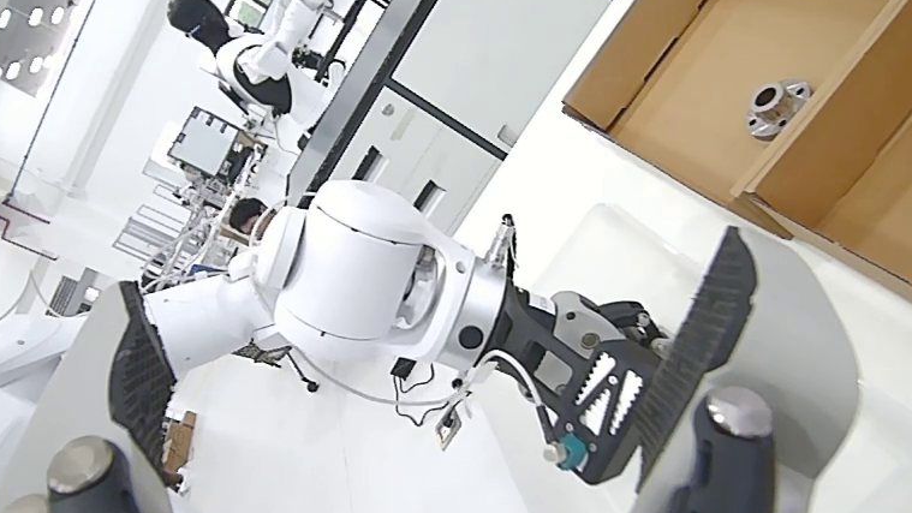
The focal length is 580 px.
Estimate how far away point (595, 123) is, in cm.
66.9
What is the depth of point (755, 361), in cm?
8.1
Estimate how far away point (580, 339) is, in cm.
35.3
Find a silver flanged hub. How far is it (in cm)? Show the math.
Position in the image: (773, 107)
Endpoints: (749, 133), (794, 82)
Apparent size = √((794 - 749)² + (133 - 82)²) = 68 px
True size ≈ 5.4 cm
Depth = focal length × true size / apparent size = 580 × 5.4 / 68 = 46.1 cm
